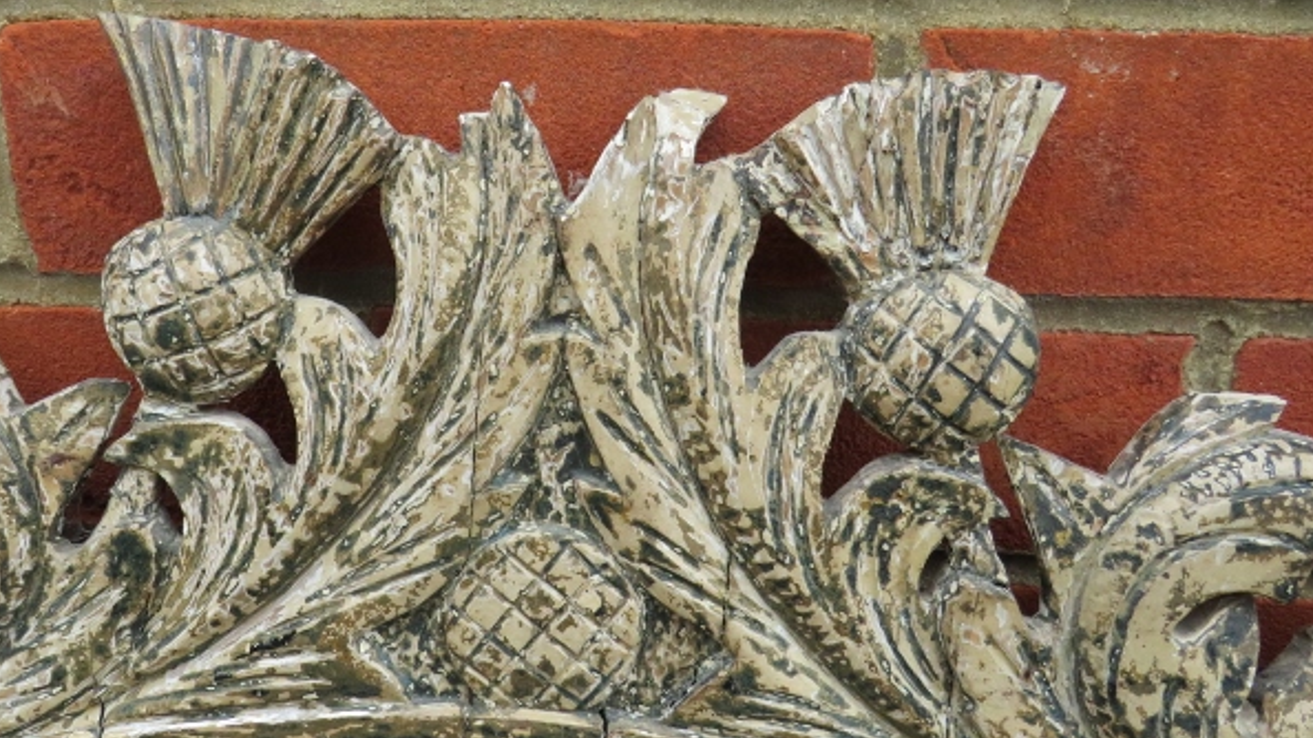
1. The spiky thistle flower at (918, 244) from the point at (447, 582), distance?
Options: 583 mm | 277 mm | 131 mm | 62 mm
131 mm
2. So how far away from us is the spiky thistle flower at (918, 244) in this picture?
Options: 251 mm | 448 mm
448 mm
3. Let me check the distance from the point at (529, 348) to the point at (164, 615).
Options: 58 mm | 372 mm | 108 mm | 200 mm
108 mm
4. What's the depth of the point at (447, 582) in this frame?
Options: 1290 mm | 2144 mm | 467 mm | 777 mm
467 mm
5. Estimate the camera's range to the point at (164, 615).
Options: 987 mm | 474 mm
474 mm
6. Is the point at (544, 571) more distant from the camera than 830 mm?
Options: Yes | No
No
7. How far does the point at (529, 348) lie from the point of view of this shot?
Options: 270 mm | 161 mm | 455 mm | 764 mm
455 mm
